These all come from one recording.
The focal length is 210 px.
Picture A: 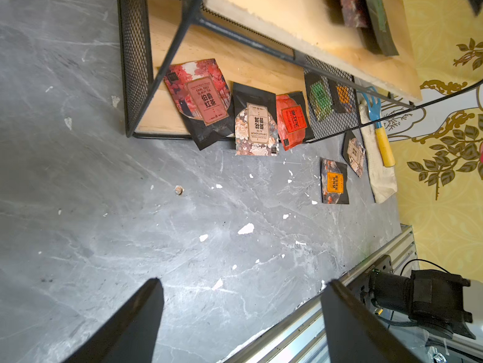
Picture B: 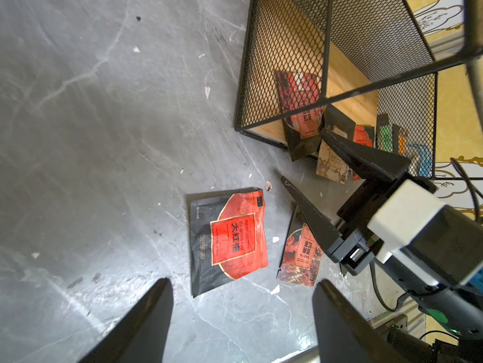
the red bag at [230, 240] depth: 20.0 centimeters
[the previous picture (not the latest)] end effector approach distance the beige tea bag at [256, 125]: 21.8 centimeters
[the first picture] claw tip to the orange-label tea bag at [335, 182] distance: 37.8 centimeters
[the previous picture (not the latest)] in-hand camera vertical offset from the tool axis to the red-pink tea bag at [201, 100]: up by 4.8 centimeters
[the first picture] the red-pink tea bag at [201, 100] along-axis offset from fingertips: 18.7 centimeters
